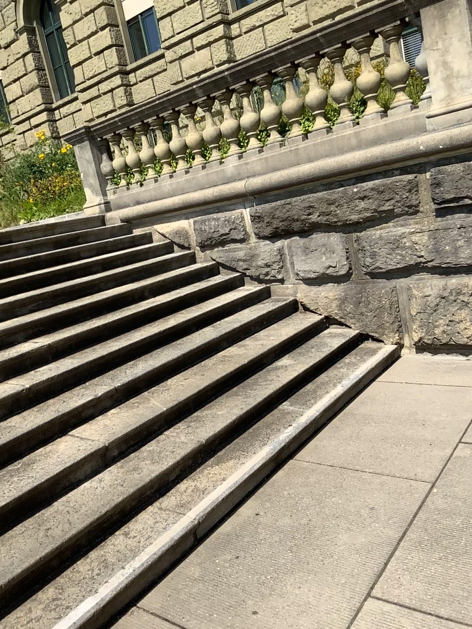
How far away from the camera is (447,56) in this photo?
3.89 m

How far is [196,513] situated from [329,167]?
3221mm

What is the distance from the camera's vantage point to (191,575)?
233cm

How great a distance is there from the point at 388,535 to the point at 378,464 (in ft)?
2.08

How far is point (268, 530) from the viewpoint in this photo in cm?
255

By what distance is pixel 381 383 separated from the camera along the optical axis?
4.09 meters

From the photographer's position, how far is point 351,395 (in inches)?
156

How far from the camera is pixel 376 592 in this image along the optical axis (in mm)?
2018

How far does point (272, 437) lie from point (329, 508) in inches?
28.7

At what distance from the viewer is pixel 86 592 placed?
2.20m

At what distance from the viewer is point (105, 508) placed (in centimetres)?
255

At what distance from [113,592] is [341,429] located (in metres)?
1.80

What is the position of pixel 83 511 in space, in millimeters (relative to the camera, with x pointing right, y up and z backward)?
(-728, -979, -2518)

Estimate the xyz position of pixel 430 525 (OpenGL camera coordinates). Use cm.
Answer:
(87, -98, -234)

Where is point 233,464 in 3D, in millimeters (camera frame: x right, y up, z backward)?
(-7, -897, -2994)

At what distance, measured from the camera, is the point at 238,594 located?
2162mm
